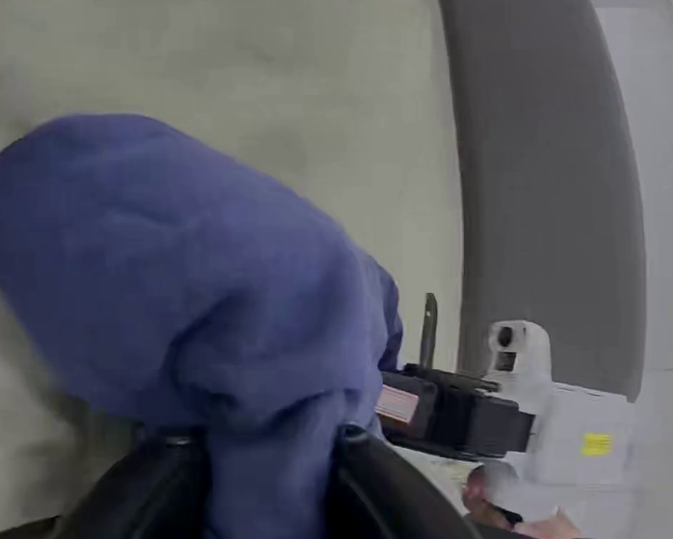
### Could you tell me how far apart pixel (586,205) and the grey headboard-like panel @ (537,143) really are (cm)? Answer in JSON.
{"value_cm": 20.5}

### How far is pixel (475,260) away from pixel (577,448) (cm)? Answer in JSON.
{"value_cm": 81.8}

### How far off is the grey headboard-like panel @ (537,143) from whoever took this picture (cm)? Answer in JSON.
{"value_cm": 97.2}

